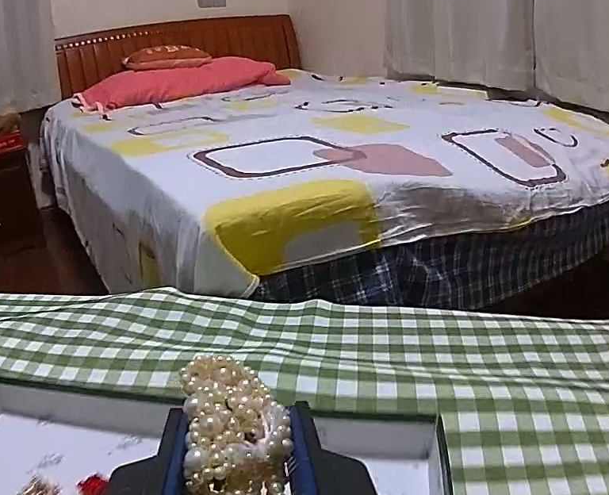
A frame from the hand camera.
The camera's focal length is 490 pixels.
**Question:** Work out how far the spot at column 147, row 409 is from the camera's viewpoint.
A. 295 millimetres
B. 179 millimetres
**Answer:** A. 295 millimetres

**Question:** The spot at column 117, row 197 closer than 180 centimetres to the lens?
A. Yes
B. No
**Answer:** A. Yes

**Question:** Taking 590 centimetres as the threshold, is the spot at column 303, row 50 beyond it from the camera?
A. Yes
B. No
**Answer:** B. No

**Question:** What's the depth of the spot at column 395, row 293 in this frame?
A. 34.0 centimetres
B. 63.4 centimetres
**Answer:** B. 63.4 centimetres

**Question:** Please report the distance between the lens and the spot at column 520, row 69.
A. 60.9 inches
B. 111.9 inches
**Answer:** A. 60.9 inches

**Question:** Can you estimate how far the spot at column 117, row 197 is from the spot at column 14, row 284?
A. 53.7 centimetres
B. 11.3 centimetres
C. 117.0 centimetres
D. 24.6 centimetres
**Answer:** C. 117.0 centimetres

